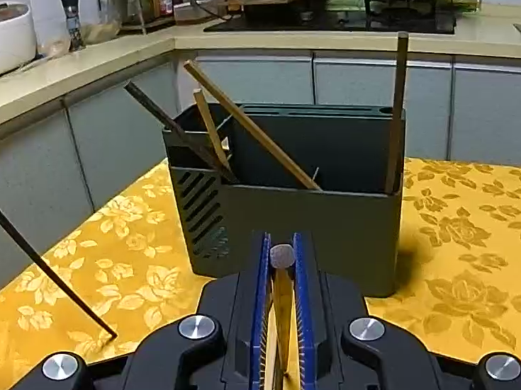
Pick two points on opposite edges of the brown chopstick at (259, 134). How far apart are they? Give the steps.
Actual size ≈ 14.7 cm
Opposite edges: (185, 62), (315, 190)
Size in pixels = √((315 - 185)² + (190 - 62)²) = 182 px
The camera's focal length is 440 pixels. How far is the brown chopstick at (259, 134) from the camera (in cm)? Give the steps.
Distance from the camera = focal length × actual size / size in pixels = 440 × 14.7 / 182 = 35.5 cm
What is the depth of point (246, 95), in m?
1.25
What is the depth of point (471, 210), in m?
0.50
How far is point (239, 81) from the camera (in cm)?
124.5
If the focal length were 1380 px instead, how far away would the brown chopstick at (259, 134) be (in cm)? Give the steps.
Distance from the camera = focal length × actual size / size in pixels = 1380 × 14.7 / 182 = 111.5 cm
